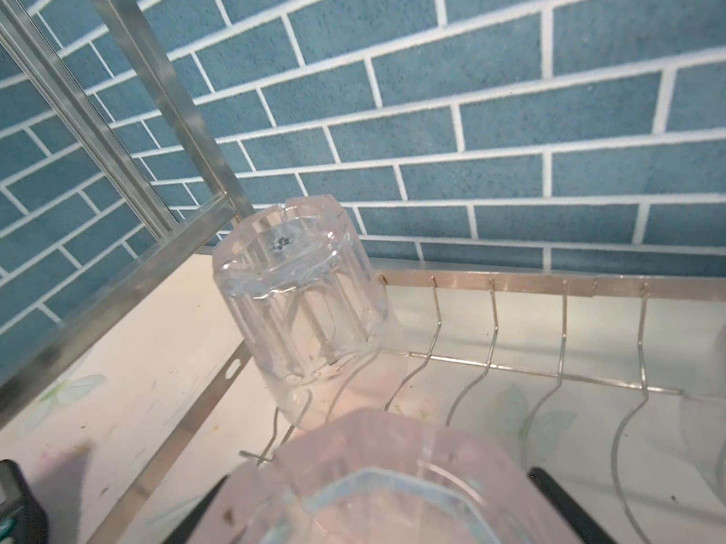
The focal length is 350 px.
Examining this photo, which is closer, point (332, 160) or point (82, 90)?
point (332, 160)

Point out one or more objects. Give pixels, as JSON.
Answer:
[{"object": "clear glass tumbler", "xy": [384, 536]}]

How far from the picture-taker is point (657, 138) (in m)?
0.218

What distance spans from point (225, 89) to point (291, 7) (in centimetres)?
12.1

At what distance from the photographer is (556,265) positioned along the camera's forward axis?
30.7cm

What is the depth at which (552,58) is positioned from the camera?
0.220 metres

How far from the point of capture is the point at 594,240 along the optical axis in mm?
277

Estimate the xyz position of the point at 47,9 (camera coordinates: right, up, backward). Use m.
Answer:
(-0.344, 0.269, -0.419)

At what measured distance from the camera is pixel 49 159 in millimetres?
482

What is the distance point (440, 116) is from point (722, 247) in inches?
8.47

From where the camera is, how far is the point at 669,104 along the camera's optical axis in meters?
0.205

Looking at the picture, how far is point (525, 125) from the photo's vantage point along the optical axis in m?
0.251

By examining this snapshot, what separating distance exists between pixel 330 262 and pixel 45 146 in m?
0.527

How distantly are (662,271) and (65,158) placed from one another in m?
0.680

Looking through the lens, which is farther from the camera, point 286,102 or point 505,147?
point 286,102

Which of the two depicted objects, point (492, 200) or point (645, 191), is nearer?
point (645, 191)

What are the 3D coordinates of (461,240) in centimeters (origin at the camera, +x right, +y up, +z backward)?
(9.8, 2.7, -34.3)

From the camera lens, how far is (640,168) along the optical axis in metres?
0.232
